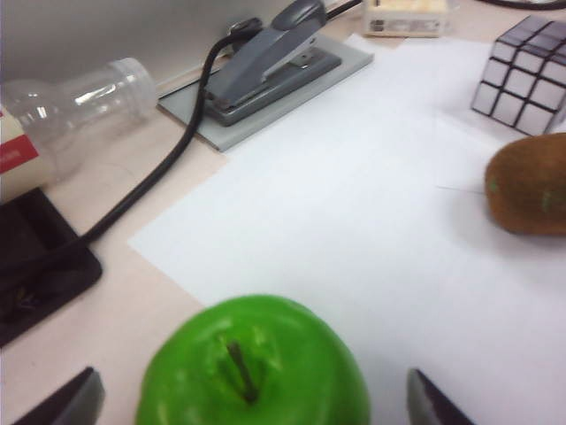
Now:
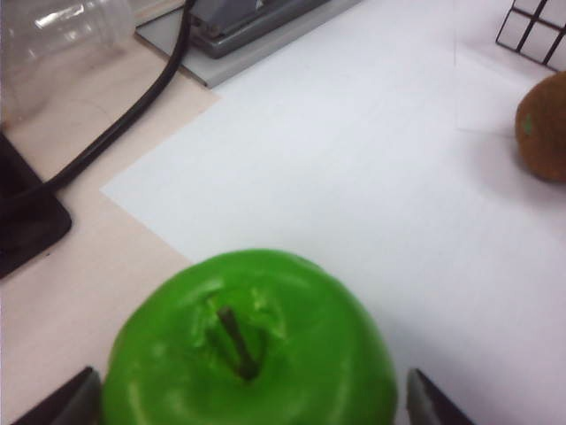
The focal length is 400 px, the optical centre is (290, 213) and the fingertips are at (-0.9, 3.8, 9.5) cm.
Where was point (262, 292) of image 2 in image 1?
[261, 330]
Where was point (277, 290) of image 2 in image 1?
[273, 329]
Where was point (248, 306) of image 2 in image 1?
[251, 341]
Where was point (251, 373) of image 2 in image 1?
[252, 397]
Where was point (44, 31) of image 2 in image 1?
[82, 106]
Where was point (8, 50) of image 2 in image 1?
[52, 124]
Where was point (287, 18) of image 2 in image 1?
[289, 89]
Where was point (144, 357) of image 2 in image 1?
[170, 381]
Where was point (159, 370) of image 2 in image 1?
[181, 392]
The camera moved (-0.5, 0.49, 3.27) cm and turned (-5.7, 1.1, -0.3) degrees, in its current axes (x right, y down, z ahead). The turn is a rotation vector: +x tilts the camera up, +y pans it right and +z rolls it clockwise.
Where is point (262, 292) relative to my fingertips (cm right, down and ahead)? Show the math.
In image 1: (261, 330)
Lens distortion: small
With the camera's turn undone = (261, 330) rotated by (5.7, -1.1, 0.3) degrees = (254, 288)
Disparity in x = 254 - 262 = -8 px, too small to triangulate
Depth by eye ≈ 10.7 cm
Right of the camera = (x - centre x) × depth / focal length = (262 - 290) × 10.7 / 400 = -0.7 cm
Down from the camera = (y - centre y) × depth / focal length = (292 - 213) × 10.7 / 400 = 2.1 cm
From the fingertips = (right, down, depth) - fingertips = (-0.7, 2.1, 10.7) - (-0.9, 3.8, 9.5) = (0.2, -1.7, 1.2) cm
Between the fingers? no
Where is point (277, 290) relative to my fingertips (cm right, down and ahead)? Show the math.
In image 1: (273, 329)
Lens distortion: small, but there's too little parallax to triangulate reliably
Depth by eye ≈ 10.7 cm
Right of the camera = (x - centre x) × depth / focal length = (277 - 290) × 10.7 / 400 = -0.3 cm
Down from the camera = (y - centre y) × depth / focal length = (290 - 213) × 10.7 / 400 = 2.1 cm
From the fingertips = (right, down, depth) - fingertips = (-0.3, 2.1, 10.7) - (-0.9, 3.8, 9.5) = (0.6, -1.7, 1.2) cm
Between the fingers? no
